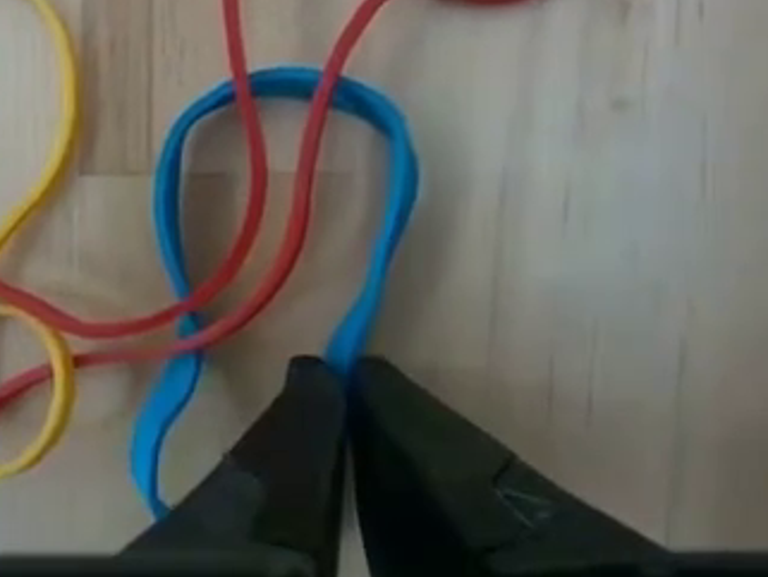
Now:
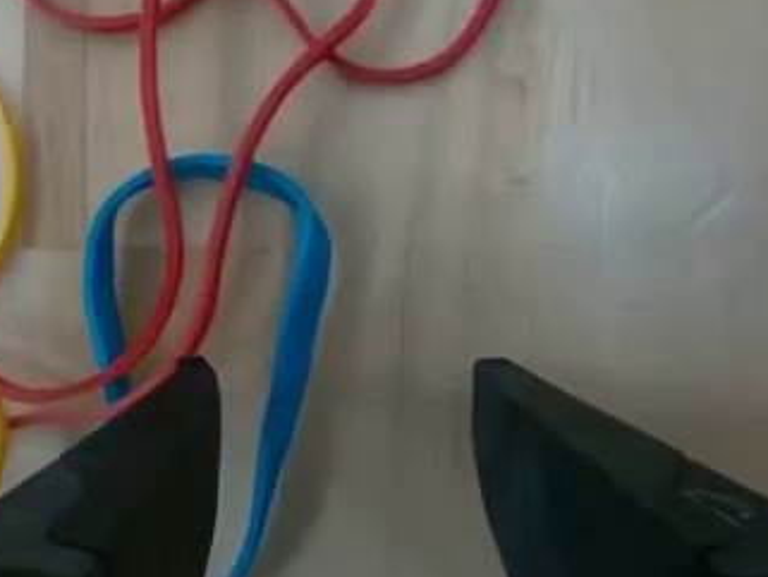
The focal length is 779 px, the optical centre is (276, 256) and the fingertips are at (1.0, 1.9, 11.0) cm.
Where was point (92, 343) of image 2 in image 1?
[160, 276]
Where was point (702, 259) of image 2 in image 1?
out of view
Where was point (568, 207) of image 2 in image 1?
[671, 135]
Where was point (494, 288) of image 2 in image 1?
[593, 217]
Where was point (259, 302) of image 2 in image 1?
[344, 231]
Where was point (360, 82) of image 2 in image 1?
[454, 0]
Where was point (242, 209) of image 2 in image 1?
[328, 135]
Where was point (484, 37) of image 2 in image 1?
out of view
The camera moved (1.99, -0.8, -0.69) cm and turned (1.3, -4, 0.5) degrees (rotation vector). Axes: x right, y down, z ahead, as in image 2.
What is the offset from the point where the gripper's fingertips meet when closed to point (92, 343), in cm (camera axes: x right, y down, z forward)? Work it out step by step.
In image 1: (160, 276)
Lens distortion: small
With the camera's turn undone = (160, 276) rotated by (-1.3, 4, -0.5) degrees = (215, 294)
Shift in x = 215 - 92 = 123 px
Pixels from centre = 215 - 276 = -61 px
Depth = (focal length * move right - pixels from centre * move ahead) / shift = (779 * 1.99 - (-61) * (-0.69)) / 123 = (1550.21 - 42.09) / 123 = 1508.12 / 123 = 12.3 cm
Right of the camera = (x - centre x) * depth / focal length = (92 - 276) * 12.3 / 779 = -2.9 cm
Down from the camera = (y - centre y) * depth / focal length = (343 - 256) * 12.3 / 779 = 1.4 cm
From the fingertips = (right, down, depth) - fingertips = (-2.9, 1.4, 12.3) - (1.0, 1.9, 11.0) = (-3.9, -0.5, 1.3) cm
Between the fingers? maybe
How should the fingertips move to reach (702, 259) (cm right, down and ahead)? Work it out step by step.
In image 1: out of view, so can't triangulate
Depth by eye ≈ 10.3 cm
Right of the camera = (x - centre x) * depth / focal length = (702 - 276) * 10.3 / 779 = 5.6 cm
Down from the camera = (y - centre y) * depth / focal length = (259 - 256) * 10.3 / 779 = 0.0 cm
From the fingertips = (right, down, depth) - fingertips = (5.6, 0.0, 10.3) - (1.0, 1.9, 11.0) = (4.6, -1.9, -0.7) cm
Between the fingers? no
